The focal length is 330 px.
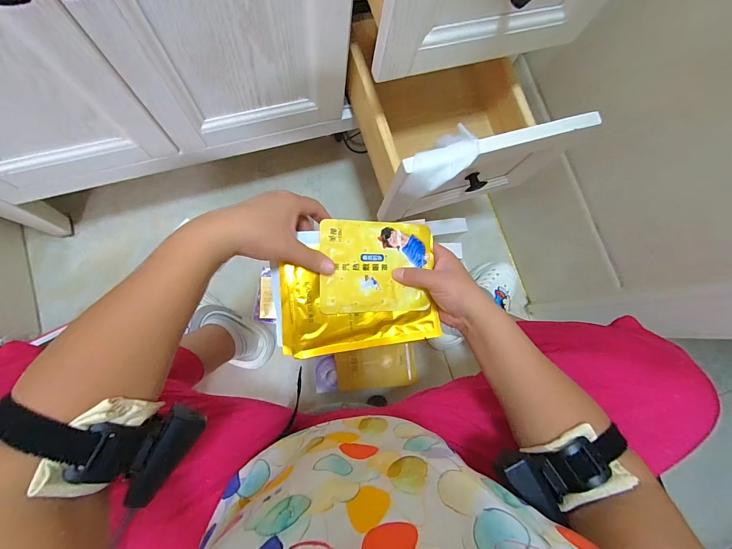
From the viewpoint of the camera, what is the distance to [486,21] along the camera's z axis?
0.37 m

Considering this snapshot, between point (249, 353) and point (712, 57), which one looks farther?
point (249, 353)

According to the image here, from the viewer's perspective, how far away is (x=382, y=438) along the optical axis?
13.25 inches

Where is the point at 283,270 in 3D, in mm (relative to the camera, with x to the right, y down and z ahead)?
(-86, -5, 344)

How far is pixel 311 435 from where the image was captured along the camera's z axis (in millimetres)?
348

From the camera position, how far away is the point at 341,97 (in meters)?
0.56

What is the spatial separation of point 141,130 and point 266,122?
188 millimetres

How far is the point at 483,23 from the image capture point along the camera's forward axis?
375 mm

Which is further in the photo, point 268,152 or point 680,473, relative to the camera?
point 680,473

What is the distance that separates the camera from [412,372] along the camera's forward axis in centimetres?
71.5

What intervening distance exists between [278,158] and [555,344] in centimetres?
69.4

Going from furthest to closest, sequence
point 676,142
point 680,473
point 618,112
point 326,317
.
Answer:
point 680,473 > point 618,112 > point 676,142 > point 326,317

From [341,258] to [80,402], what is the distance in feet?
0.76

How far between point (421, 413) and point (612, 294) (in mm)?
442

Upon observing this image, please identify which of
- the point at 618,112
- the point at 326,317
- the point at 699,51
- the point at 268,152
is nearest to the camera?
the point at 326,317

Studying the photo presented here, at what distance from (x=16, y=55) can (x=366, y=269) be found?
43.4 cm

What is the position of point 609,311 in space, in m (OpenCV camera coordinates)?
(0.471, 0.072, 0.635)

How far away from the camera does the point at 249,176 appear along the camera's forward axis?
808 mm

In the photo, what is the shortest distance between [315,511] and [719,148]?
649 millimetres

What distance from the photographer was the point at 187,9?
356mm

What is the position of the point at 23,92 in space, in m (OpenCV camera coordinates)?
(-0.417, -0.221, 0.399)

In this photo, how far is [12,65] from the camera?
361 millimetres

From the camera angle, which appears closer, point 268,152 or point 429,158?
point 429,158
